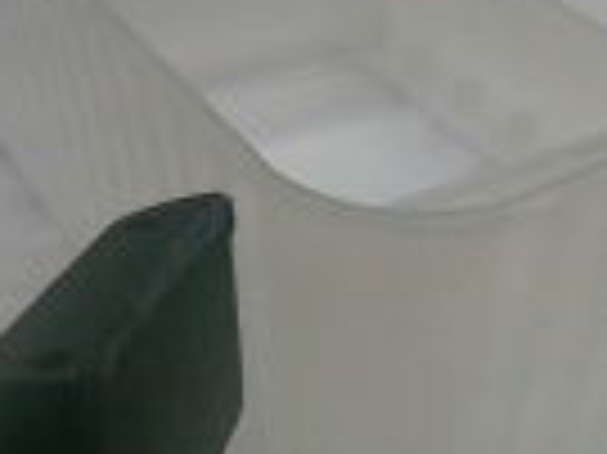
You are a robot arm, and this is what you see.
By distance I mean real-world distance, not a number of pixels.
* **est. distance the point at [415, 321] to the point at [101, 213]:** 11 centimetres.
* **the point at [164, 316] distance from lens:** 9 centimetres.
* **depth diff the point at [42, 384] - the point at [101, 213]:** -14 centimetres.
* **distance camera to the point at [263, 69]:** 33 centimetres.
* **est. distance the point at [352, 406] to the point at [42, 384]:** 7 centimetres.
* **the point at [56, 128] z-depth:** 22 centimetres.
